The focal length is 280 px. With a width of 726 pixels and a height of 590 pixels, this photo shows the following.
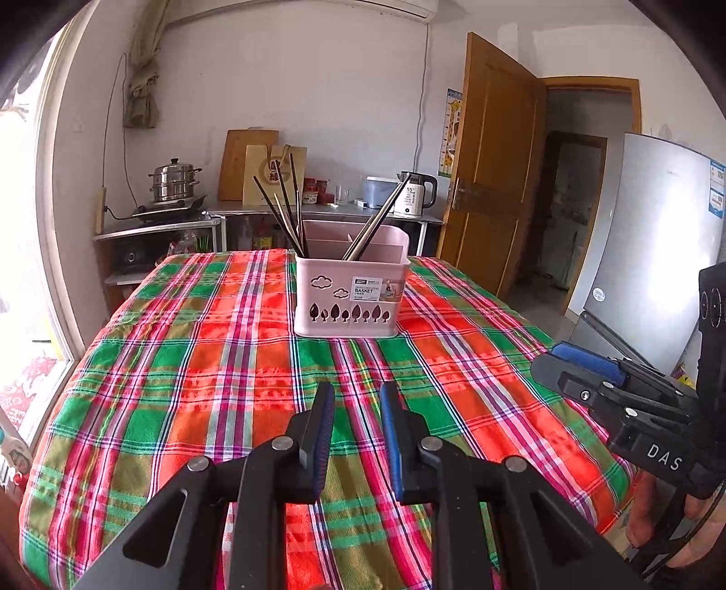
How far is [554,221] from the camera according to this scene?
2.832 meters

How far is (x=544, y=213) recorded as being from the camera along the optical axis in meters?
2.716

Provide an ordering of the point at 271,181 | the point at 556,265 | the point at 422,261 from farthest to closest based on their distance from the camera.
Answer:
the point at 556,265 > the point at 271,181 > the point at 422,261

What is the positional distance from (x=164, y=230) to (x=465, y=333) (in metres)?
1.283

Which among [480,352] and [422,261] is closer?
[480,352]

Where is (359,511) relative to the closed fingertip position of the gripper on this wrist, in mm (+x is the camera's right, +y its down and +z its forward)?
(0, 114, 47)

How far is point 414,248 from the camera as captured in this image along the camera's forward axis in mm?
1526

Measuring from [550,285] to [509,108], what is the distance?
283.6 cm

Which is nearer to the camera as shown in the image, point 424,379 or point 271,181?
point 424,379

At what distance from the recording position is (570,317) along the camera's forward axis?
2.379 metres

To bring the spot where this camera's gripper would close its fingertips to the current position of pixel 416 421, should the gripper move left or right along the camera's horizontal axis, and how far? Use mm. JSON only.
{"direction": "right", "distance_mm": 20}

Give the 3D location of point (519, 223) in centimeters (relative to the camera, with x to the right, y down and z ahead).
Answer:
(112.0, -66.3, 164.9)

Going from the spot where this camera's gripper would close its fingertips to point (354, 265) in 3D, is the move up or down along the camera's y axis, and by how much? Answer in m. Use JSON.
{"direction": "up", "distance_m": 0.099}

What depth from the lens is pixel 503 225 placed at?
1597mm

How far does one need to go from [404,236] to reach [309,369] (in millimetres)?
224

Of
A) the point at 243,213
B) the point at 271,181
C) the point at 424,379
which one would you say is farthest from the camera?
the point at 271,181

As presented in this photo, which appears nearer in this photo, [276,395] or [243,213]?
[276,395]

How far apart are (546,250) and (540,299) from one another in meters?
0.818

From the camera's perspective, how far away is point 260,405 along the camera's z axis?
25.8cm

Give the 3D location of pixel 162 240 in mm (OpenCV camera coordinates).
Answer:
(-1012, -395, 1128)

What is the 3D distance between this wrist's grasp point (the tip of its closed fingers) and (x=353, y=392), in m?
0.170

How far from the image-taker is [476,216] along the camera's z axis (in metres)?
1.473

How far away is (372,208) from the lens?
151.4cm

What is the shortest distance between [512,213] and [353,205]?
3.457 ft

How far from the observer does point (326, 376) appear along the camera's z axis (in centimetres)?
31.0

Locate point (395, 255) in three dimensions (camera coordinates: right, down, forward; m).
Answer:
(0.051, -0.089, 0.388)

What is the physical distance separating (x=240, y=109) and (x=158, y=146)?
55.0 centimetres
